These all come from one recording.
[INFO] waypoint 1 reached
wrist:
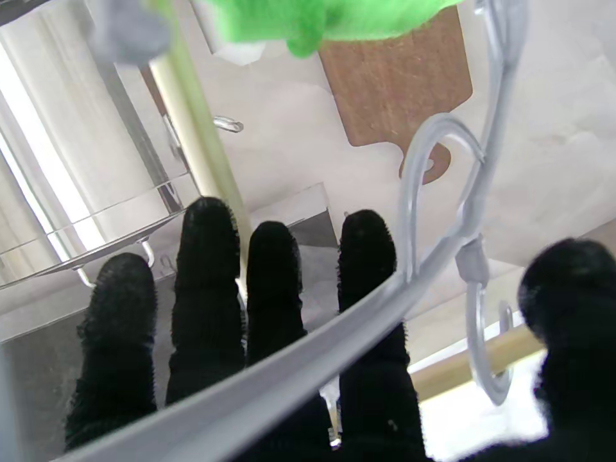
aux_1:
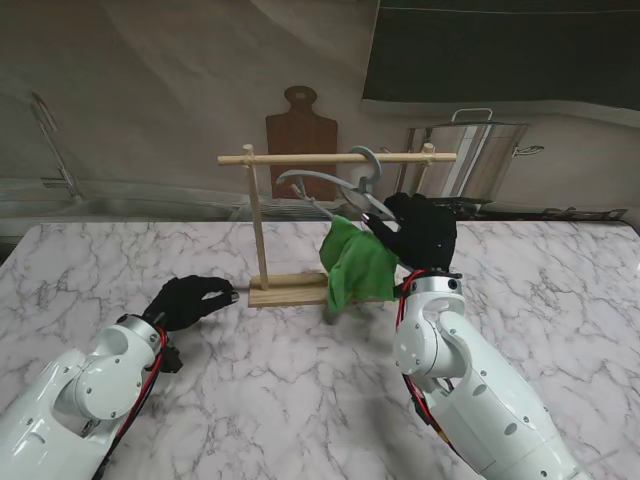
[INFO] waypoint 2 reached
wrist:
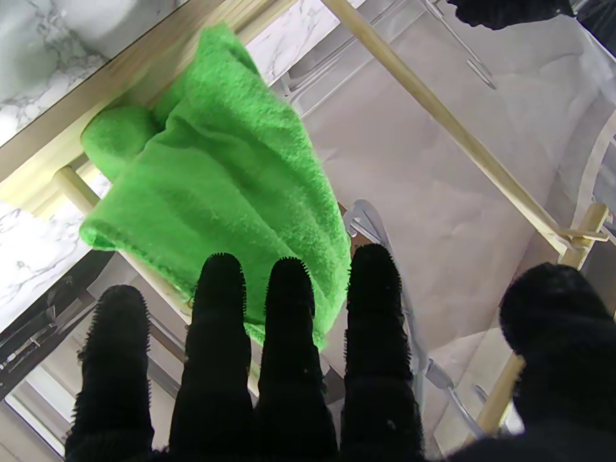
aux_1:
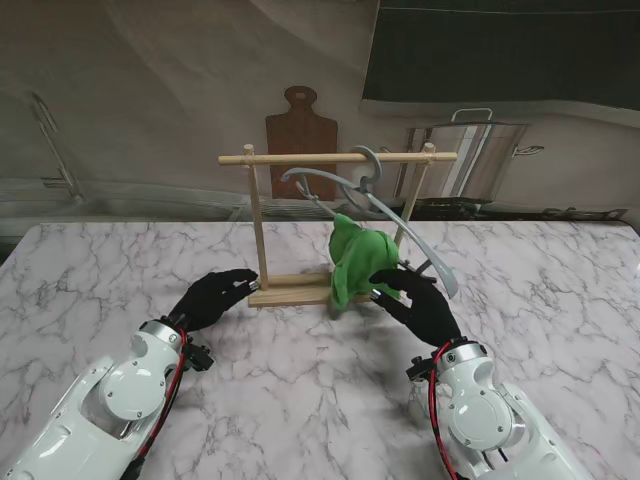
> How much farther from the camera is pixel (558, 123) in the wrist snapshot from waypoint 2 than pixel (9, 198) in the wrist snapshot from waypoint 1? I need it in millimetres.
511 millimeters
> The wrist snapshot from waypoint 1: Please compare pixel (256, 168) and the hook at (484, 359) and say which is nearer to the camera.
the hook at (484, 359)
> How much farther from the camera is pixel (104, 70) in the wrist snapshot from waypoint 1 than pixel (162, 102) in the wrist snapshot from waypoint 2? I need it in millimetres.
82 millimeters
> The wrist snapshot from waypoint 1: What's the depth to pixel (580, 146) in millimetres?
453 millimeters
